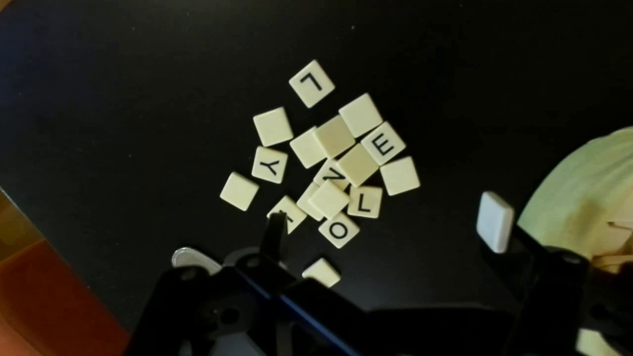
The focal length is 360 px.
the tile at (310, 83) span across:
1.9 centimetres
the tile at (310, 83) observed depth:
19.9 centimetres
